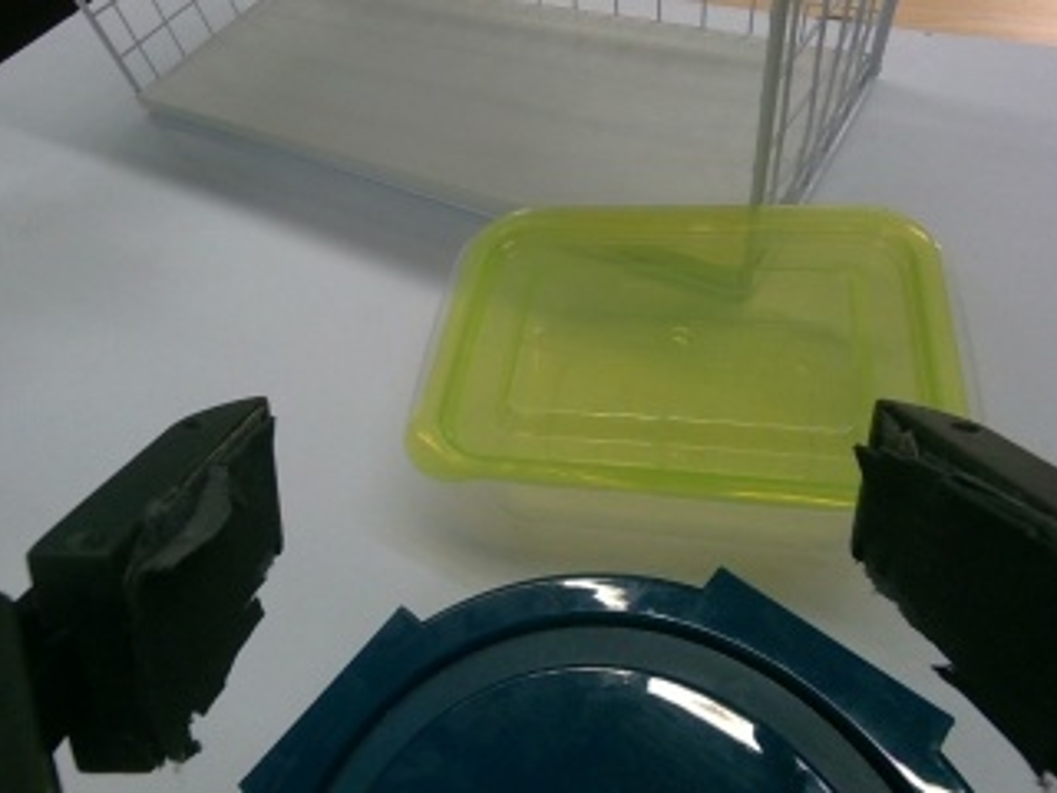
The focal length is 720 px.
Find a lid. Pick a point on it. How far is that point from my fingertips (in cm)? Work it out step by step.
Where the fingertips would meet: pixel (560, 437), depth: about 11.2 cm
Lid: pixel (678, 345), depth: about 22.5 cm
Forward = object depth - fingertip depth = 22.5 - 11.2 = 11.3 cm
Right of the fingertips: about 4.6 cm
Down from the fingertips: about -2.2 cm
Total distance = sqrt(forward^2 + right^2 + down^2) = sqrt(11.3^2 + 4.6^2 + (-2.2)^2) = 12.4 cm
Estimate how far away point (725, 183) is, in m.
0.31
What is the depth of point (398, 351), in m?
0.31
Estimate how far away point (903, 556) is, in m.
0.09
